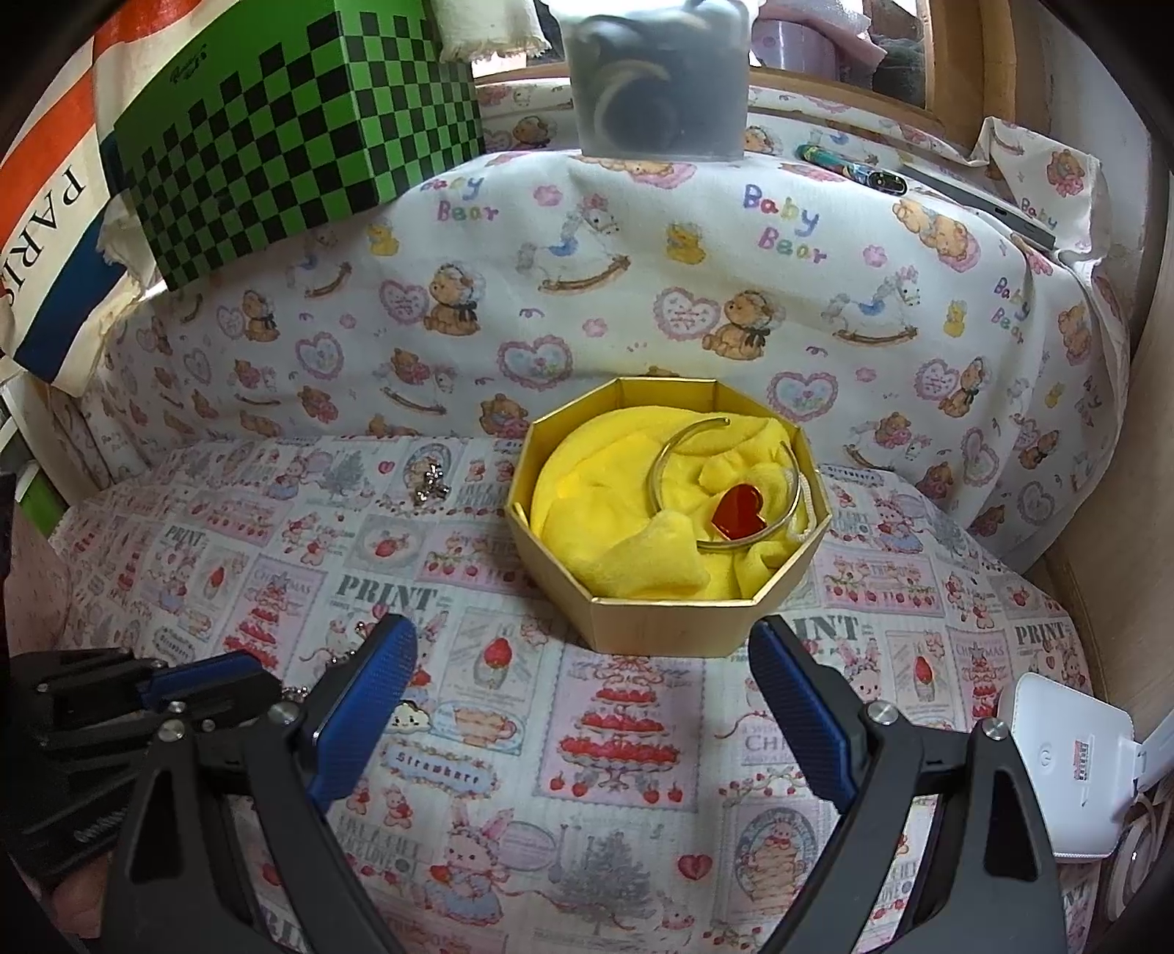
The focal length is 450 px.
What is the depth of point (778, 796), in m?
0.11
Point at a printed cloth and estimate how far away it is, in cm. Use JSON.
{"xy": [564, 796], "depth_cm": 12.2}
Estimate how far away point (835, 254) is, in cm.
13.5
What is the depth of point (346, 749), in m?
0.07
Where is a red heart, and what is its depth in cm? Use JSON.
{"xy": [735, 518], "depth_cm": 16.4}
